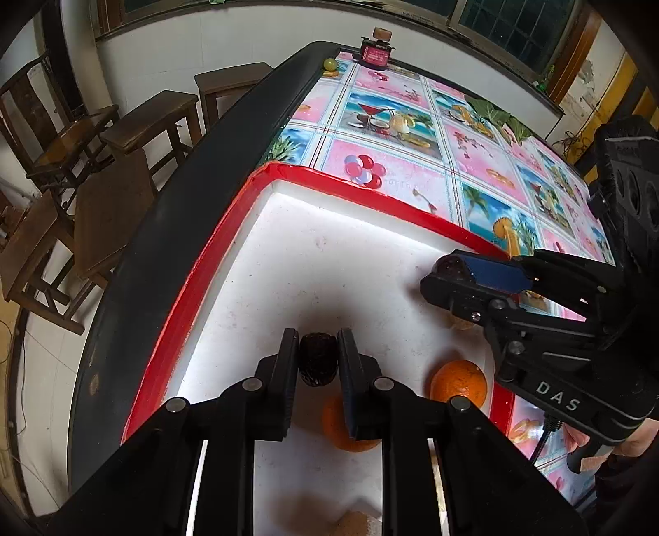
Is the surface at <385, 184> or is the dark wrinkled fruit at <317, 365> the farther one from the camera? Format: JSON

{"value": "surface at <385, 184>"}

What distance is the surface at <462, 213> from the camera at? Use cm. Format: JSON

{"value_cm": 21.4}

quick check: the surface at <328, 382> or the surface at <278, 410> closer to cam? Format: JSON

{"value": "surface at <278, 410>"}

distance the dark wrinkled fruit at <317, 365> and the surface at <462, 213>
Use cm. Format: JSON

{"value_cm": 20.1}

